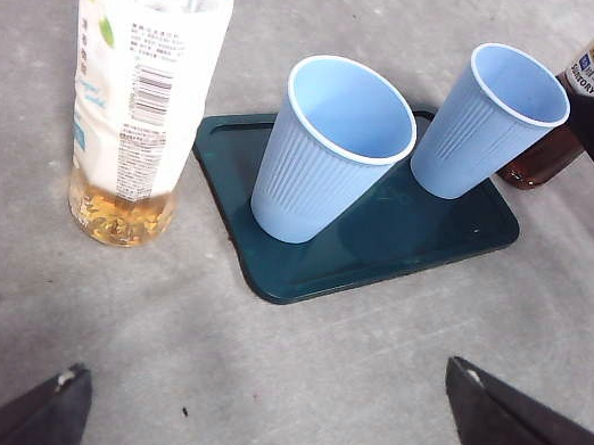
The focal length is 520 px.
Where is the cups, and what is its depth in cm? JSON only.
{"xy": [330, 148], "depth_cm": 28.2}
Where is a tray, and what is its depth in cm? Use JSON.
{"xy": [376, 252], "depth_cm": 39.7}
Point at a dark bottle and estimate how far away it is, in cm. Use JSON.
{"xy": [535, 165], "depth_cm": 48.9}
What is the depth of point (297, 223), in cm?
34.9
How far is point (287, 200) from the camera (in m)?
0.33
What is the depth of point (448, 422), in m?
0.35
